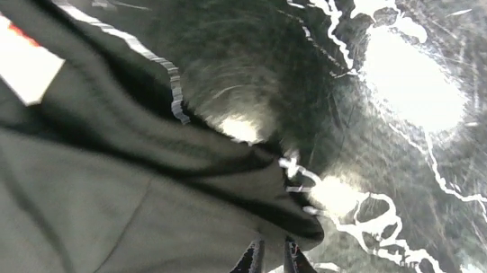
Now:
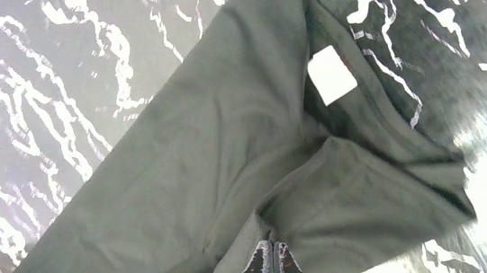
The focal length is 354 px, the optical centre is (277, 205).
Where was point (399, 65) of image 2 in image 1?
[108, 7]
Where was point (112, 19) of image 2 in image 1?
out of view
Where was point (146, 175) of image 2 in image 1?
out of view
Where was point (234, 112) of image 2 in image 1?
out of view
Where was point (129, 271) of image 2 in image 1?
out of view
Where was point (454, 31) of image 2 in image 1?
out of view
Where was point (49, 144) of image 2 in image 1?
out of view
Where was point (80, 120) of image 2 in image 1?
out of view
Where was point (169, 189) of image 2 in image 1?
out of view
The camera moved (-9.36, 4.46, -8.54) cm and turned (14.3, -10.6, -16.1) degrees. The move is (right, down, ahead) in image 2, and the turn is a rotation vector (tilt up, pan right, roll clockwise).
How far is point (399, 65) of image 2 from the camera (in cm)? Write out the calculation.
Match in image 1: (108, 7)
Lens distortion: small
Without the rotation = (108, 7) rotated by (-14.3, 10.6, 16.1) degrees = (235, 93)
Shift in x = 235 - 399 = -164 px
Pixels from centre = 235 - 277 = -42 px
Depth = (focal length * move right - pixels from centre * move ahead) / shift = (354 * (-9.36) - (-42) * (-8.54)) / (-164) = (-3313.44 - 358.68) / (-164) = -3672.12 / (-164) = 22.4 cm
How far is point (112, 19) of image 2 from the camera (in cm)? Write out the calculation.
Match in image 1: out of view, so can't triangulate
Estimated depth ~ 29.2 cm
